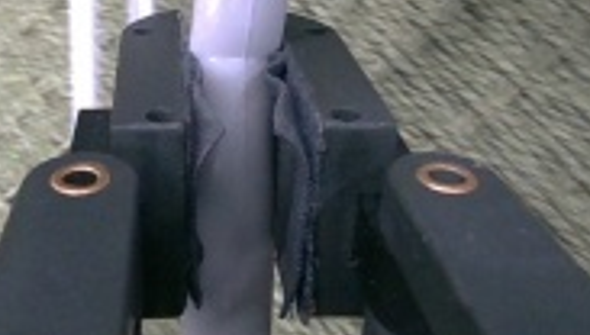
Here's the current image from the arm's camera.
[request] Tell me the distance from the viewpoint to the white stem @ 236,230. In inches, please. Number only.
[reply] 3.9
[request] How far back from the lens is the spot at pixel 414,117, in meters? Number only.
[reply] 0.201
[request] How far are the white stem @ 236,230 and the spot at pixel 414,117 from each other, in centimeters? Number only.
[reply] 11.2
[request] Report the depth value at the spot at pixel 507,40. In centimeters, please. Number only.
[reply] 20.0
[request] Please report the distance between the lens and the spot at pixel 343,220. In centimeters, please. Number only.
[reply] 8.9
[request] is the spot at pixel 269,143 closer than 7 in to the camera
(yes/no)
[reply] yes
